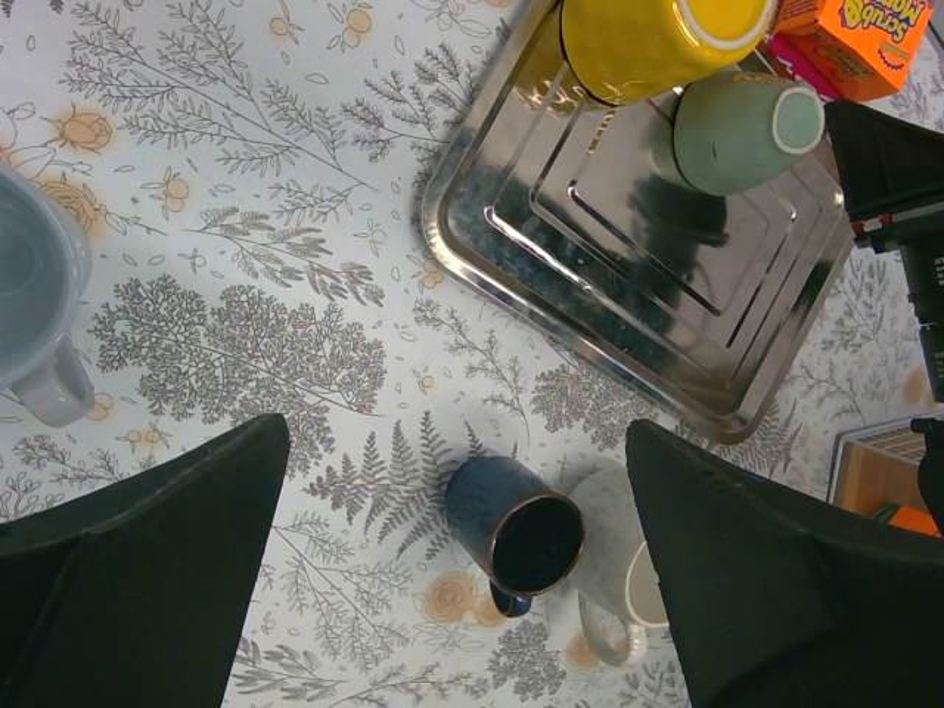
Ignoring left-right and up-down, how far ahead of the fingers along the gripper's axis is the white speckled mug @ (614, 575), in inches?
1.7 inches
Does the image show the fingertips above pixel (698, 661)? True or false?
true
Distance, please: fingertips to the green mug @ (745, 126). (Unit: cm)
33.5 centimetres
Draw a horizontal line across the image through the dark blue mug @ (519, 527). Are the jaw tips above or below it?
above
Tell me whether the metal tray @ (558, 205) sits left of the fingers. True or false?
false
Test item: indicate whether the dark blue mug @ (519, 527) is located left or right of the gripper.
right
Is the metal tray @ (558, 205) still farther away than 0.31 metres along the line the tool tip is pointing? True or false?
false
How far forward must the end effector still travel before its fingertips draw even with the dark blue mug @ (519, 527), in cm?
7.4 centimetres
